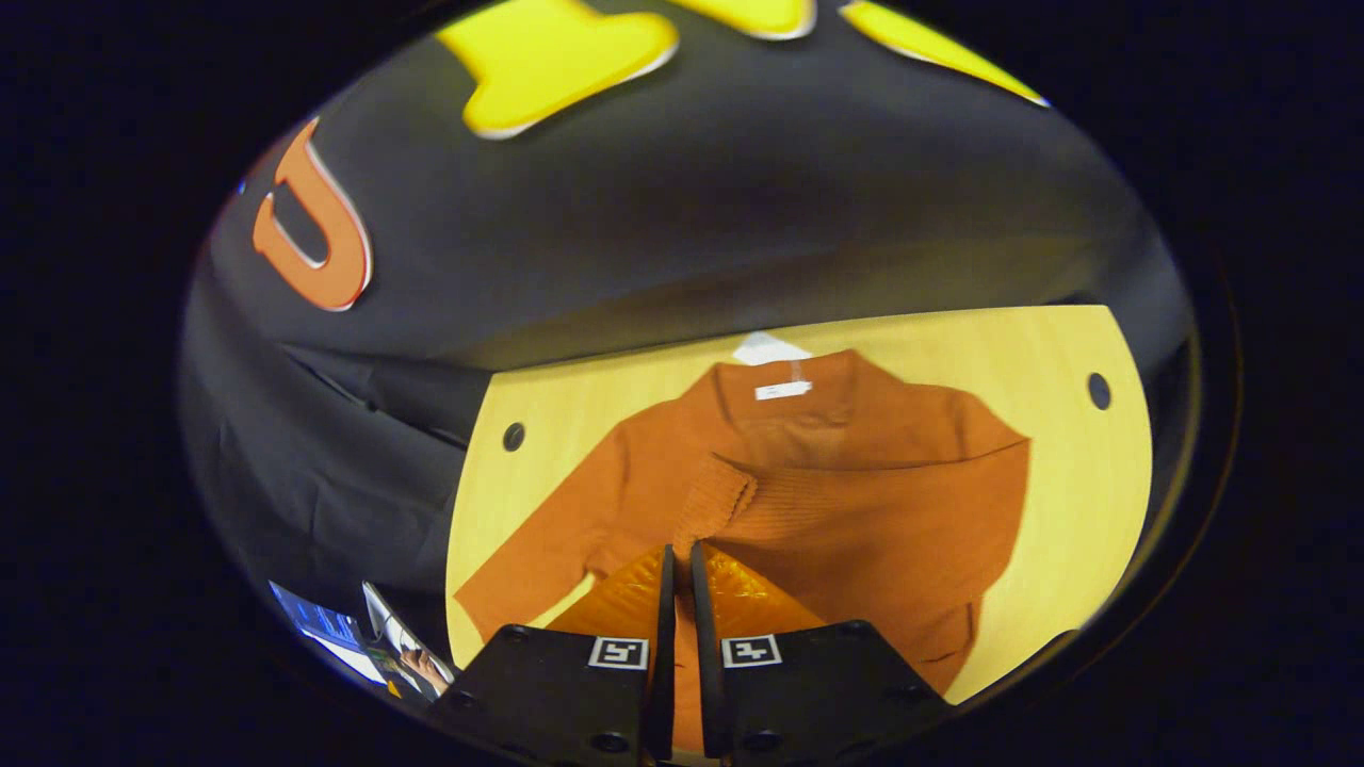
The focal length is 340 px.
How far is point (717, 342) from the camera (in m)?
0.437
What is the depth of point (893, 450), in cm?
27.8
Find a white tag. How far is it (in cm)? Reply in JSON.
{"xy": [783, 390], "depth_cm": 36.3}
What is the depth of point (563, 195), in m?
0.177
